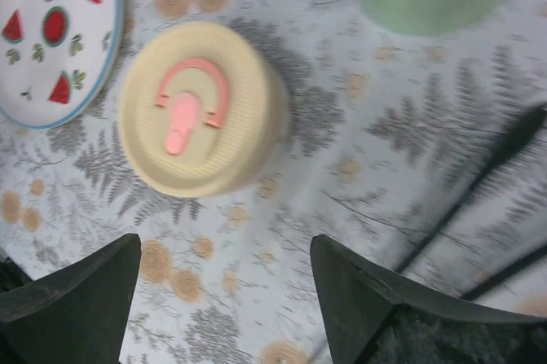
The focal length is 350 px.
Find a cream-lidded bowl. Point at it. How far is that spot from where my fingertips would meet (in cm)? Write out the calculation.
Where the fingertips would meet: pixel (224, 242), depth ≈ 14.9 cm
Cream-lidded bowl: pixel (202, 110), depth ≈ 22.6 cm
Forward = object depth - fingertip depth = 22.6 - 14.9 = 7.7 cm
Right of the fingertips ≈ -1.5 cm
Down from the fingertips ≈ -7.5 cm
Straight-line distance = √(forward² + right² + down²) = √(7.7² + (-1.5)² + (-7.5)²) = 10.9 cm
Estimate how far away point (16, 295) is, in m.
0.08
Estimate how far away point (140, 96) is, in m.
0.25
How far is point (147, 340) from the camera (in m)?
0.33
